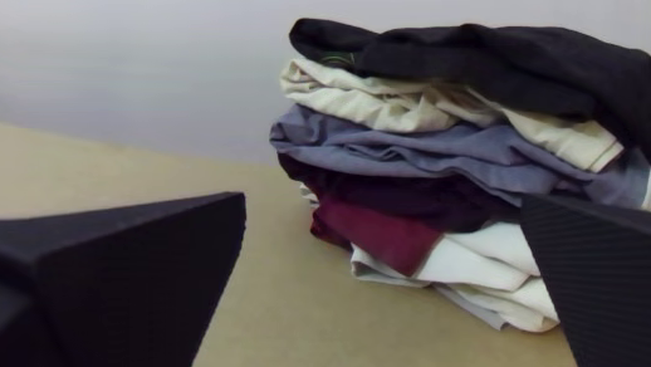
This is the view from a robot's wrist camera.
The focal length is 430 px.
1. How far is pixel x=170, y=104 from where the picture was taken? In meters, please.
about 0.653 m
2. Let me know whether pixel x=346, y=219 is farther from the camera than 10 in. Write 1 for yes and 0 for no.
1
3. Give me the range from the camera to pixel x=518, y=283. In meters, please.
about 0.267 m
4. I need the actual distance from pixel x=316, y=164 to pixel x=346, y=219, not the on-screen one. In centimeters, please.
about 5.2 cm
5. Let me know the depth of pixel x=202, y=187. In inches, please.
about 19.6 in
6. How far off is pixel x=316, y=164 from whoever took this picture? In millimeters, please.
about 359 mm
